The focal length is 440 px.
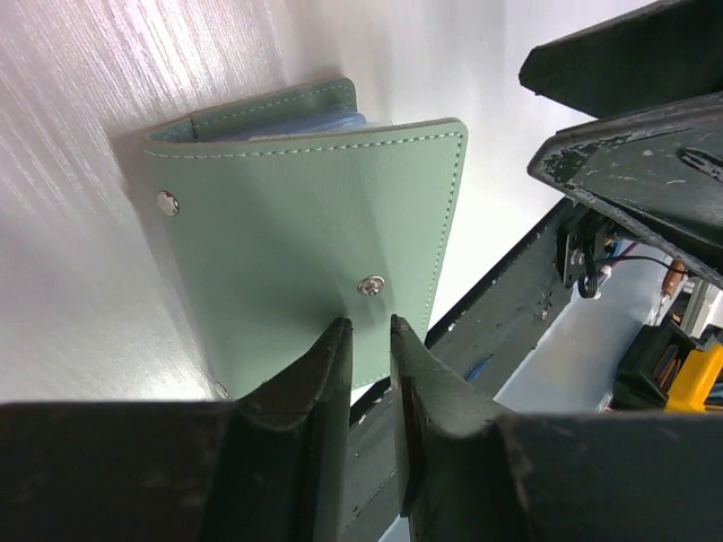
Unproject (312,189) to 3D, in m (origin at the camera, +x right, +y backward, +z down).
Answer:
(-0.014, -0.112, -0.021)

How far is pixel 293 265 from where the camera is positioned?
0.126 meters

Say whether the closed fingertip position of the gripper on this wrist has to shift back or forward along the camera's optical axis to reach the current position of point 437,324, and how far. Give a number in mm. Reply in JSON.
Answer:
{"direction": "forward", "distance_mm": 112}

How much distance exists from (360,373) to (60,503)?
0.136 m

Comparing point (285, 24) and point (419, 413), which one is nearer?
point (419, 413)

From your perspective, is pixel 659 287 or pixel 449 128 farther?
pixel 659 287

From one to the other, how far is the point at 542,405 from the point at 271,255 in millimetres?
452

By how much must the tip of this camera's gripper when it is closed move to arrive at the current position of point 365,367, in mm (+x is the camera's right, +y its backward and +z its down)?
(-2, -13, 16)

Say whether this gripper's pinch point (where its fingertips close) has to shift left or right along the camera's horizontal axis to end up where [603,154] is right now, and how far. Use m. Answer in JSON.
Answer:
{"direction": "right", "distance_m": 0.062}

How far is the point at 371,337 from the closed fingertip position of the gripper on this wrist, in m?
0.006

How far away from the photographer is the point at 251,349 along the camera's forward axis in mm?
143

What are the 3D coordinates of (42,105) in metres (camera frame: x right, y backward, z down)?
(-0.071, -0.096, -0.037)

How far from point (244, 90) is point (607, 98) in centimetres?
12.9

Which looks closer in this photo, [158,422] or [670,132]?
[158,422]

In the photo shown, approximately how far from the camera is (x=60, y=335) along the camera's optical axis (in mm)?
116

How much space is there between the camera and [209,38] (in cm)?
11.5

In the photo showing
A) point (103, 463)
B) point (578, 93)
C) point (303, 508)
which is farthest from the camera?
point (578, 93)

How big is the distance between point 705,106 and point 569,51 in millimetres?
61

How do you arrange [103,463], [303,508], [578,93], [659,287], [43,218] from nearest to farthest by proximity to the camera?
[103,463]
[303,508]
[43,218]
[578,93]
[659,287]

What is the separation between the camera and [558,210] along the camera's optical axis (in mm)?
320

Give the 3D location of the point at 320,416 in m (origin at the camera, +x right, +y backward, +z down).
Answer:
(-0.007, -0.069, 0.023)

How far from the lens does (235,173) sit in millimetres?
106

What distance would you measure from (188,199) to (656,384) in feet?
2.588

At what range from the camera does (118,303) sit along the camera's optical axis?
12.3 centimetres

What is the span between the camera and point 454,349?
0.920 feet

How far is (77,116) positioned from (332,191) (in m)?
0.062

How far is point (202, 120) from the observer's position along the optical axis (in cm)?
12.1
